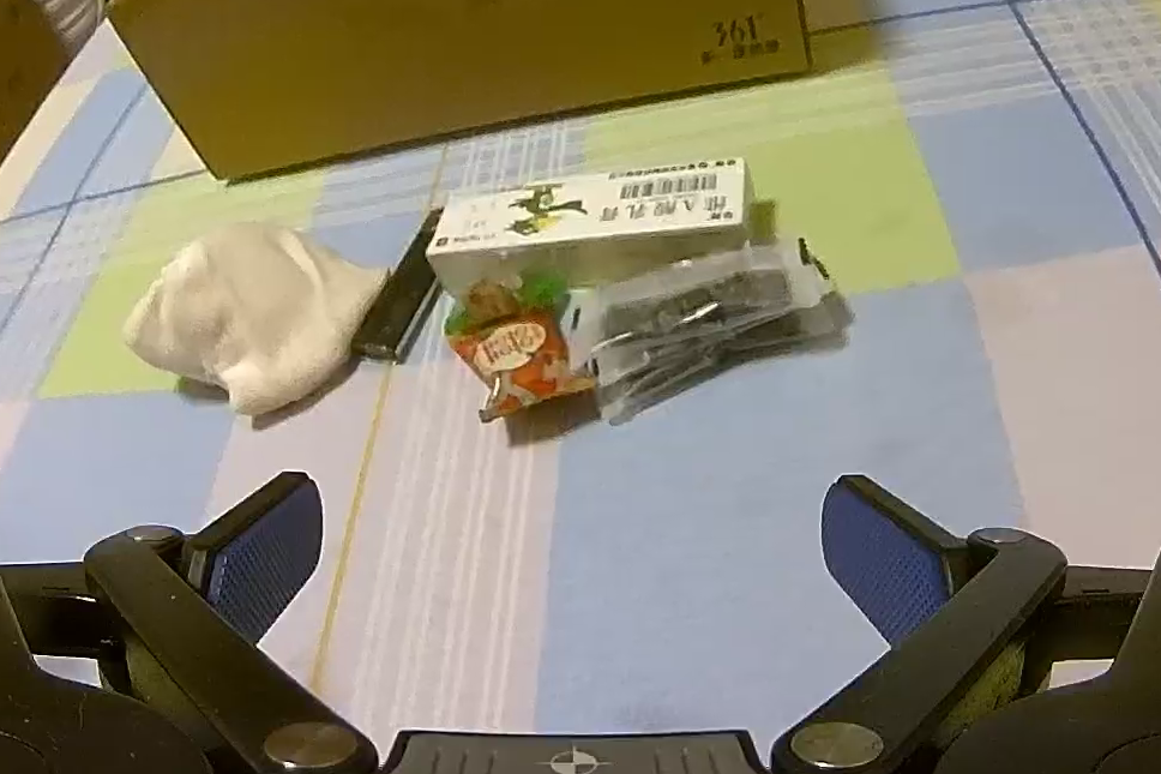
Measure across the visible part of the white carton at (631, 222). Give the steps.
Actual span ≈ 12.8 cm
Endpoints: (427, 256), (748, 203)
Span in pixels = sqrt((748 - 427)^2 + (256 - 203)^2) = 325 px
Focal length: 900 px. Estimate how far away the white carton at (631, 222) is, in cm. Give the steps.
Depth = focal length * actual span / span in pixels = 900 * 12.8 / 325 = 35.4 cm
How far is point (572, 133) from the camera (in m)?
0.434
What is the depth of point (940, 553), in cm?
8.9
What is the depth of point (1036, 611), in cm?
7.4
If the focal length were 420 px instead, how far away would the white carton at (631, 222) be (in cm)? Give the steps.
Depth = focal length * actual span / span in pixels = 420 * 12.8 / 325 = 16.5 cm
